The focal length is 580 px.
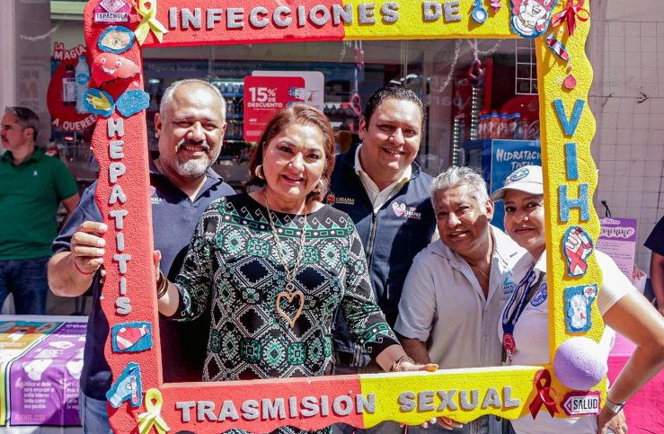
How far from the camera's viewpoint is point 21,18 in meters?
4.85

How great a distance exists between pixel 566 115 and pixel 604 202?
10.4 feet

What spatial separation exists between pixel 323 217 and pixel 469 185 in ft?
2.14

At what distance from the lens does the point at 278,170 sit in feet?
5.66

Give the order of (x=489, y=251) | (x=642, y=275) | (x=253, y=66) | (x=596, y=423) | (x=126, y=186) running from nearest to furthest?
(x=126, y=186)
(x=596, y=423)
(x=489, y=251)
(x=642, y=275)
(x=253, y=66)

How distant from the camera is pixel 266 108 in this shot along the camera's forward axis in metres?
4.62

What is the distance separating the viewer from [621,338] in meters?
3.44

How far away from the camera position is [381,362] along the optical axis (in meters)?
1.82

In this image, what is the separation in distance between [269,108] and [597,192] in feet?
8.78

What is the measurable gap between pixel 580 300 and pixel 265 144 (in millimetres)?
1061

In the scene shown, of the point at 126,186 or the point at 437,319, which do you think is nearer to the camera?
the point at 126,186

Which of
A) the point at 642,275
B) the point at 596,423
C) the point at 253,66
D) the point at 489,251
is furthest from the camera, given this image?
the point at 253,66

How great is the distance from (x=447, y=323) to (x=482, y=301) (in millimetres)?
160

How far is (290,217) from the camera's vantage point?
1795 millimetres

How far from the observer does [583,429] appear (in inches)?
74.2

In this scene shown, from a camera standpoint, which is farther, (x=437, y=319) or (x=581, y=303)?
(x=437, y=319)

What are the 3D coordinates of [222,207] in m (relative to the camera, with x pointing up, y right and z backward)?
(0.03, -0.34, -1.79)

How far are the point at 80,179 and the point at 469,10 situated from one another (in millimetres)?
4317

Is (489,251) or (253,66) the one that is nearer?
(489,251)

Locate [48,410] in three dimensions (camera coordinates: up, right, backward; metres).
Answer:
(-0.99, -1.45, -2.97)

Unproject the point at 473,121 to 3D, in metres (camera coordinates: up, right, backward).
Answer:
(0.82, 1.22, -5.01)

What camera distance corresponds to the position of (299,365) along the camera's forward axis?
1747 mm

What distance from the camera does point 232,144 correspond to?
16.1ft
